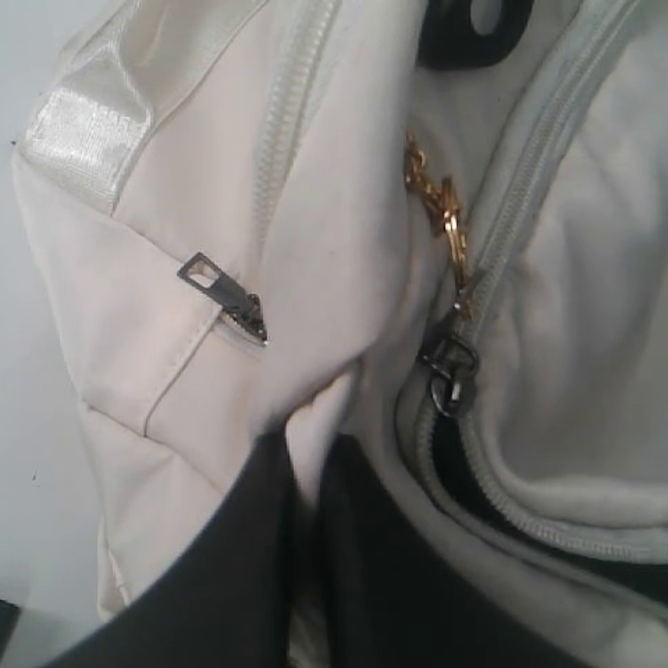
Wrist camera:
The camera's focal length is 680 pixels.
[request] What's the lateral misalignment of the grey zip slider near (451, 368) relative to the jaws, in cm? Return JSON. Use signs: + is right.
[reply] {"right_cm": 3.2}
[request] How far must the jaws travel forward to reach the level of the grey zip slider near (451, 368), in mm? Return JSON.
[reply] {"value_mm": 30}
